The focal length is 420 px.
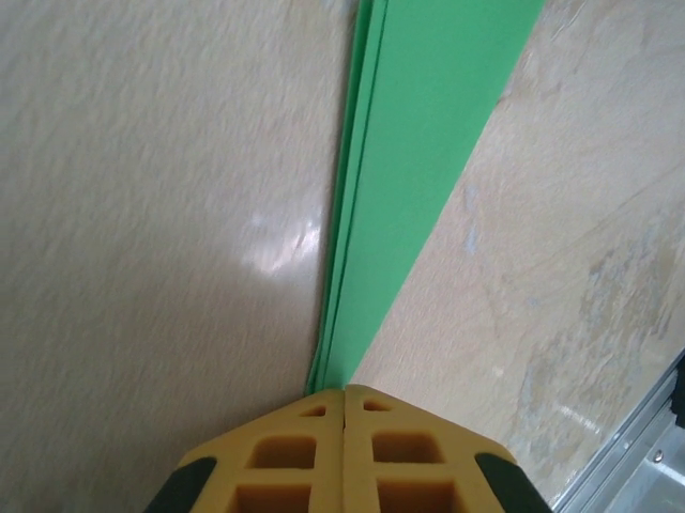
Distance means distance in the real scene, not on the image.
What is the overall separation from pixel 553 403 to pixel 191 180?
0.170 metres

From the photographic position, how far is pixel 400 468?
2.37 inches

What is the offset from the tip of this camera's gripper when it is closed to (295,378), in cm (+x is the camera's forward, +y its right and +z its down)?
(-0.7, -1.0, -0.8)

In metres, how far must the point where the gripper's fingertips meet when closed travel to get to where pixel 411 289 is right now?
0.031

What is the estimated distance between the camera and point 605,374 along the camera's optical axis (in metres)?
0.196

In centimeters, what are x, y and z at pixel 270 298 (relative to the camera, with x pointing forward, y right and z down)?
(7.7, -1.3, 0.8)

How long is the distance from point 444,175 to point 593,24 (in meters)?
0.063

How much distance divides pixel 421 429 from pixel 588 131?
0.103 m

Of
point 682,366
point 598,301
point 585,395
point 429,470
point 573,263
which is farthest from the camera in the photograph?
point 682,366

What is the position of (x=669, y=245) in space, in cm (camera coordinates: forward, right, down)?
(19.3, 15.5, -0.4)

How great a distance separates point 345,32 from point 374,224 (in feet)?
0.116

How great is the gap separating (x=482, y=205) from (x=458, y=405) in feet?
0.206

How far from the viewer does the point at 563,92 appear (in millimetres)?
110

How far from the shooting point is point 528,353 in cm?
14.3

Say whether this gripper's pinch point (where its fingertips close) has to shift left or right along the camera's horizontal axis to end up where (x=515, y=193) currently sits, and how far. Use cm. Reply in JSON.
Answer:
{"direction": "right", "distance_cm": 4.7}

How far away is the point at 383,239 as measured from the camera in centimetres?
8.8

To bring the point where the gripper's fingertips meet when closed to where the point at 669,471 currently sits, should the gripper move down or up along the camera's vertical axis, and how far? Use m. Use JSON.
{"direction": "down", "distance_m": 0.150}

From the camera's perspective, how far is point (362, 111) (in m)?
0.075

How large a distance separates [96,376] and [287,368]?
34 mm

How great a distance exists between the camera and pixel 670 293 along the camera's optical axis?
0.216m

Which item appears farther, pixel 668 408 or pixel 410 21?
pixel 668 408

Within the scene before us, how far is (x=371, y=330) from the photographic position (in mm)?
95

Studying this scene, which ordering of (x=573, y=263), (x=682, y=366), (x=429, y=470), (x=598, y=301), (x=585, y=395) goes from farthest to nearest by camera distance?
(x=682, y=366), (x=585, y=395), (x=598, y=301), (x=573, y=263), (x=429, y=470)

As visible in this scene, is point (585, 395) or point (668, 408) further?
point (668, 408)

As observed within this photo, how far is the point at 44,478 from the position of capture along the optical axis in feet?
0.208

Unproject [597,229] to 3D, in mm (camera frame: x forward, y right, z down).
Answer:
(146, 92, -9)

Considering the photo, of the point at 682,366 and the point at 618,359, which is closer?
the point at 618,359
